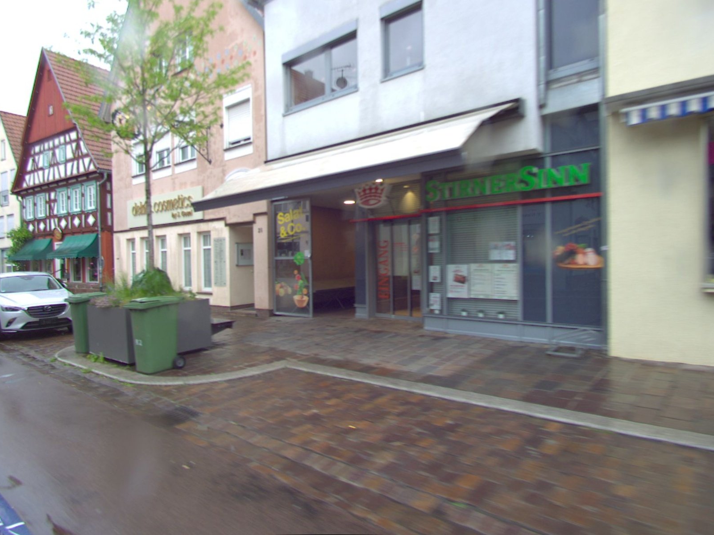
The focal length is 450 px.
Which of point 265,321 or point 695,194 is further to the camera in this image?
point 265,321

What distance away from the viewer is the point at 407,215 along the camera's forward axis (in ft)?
31.0

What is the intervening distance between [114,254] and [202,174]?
406 inches

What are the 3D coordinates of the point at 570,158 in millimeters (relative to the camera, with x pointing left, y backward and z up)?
(-3233, -6979, 1617)

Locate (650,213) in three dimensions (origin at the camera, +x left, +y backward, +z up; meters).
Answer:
(-3.85, -6.09, 0.69)

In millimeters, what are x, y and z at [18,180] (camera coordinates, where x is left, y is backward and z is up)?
(19527, -24622, 4898)

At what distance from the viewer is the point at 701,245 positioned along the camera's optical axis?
580 centimetres

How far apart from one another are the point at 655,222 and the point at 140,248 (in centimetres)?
1550

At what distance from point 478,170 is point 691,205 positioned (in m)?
3.17

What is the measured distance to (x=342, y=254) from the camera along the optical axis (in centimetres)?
1464

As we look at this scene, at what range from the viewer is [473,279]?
26.6 feet

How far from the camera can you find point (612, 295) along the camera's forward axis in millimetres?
6506

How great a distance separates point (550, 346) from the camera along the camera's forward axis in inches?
280

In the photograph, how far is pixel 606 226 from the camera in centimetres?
638

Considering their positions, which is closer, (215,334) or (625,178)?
(625,178)

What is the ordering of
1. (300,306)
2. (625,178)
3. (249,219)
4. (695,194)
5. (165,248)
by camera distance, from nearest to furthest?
(695,194), (625,178), (300,306), (249,219), (165,248)

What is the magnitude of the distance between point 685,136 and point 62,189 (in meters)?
25.5

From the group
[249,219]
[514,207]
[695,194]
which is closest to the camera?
[695,194]

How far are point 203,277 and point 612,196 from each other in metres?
11.2

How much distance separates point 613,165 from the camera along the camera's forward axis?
657cm

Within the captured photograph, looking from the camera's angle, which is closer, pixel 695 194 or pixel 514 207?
pixel 695 194

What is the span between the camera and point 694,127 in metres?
5.79

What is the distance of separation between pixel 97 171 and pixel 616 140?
20581 mm
